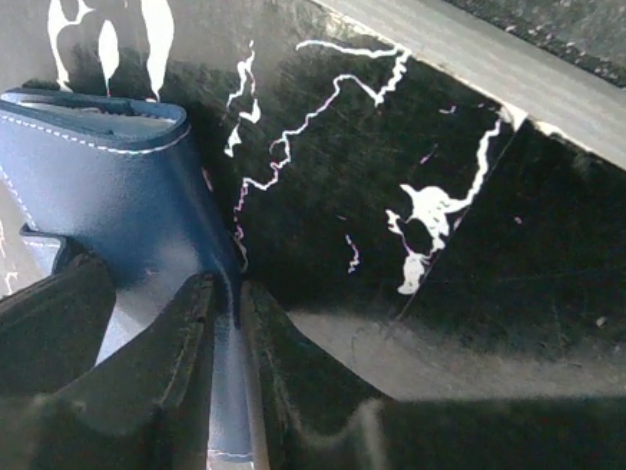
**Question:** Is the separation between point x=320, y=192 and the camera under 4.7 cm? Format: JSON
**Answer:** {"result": false}

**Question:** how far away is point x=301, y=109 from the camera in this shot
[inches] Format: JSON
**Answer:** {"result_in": 4.2}

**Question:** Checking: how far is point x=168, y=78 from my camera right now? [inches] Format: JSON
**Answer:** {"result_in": 4.9}

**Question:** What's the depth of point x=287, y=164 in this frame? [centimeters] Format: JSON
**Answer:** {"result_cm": 11.8}

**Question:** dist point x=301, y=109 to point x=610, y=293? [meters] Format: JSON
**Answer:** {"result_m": 0.055}

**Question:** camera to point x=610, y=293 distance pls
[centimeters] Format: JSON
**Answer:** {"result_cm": 9.3}

